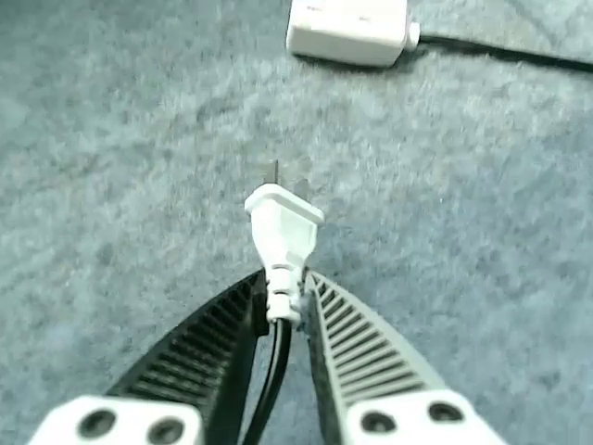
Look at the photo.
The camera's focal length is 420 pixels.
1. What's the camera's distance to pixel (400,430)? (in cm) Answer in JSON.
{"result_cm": 6.8}
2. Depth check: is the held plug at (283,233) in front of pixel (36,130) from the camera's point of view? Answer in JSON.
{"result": true}
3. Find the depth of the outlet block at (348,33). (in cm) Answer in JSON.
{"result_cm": 16.8}
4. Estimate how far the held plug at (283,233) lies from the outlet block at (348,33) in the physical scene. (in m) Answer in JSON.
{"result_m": 0.090}
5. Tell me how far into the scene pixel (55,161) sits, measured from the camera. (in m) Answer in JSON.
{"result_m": 0.167}
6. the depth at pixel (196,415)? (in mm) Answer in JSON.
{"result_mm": 72}
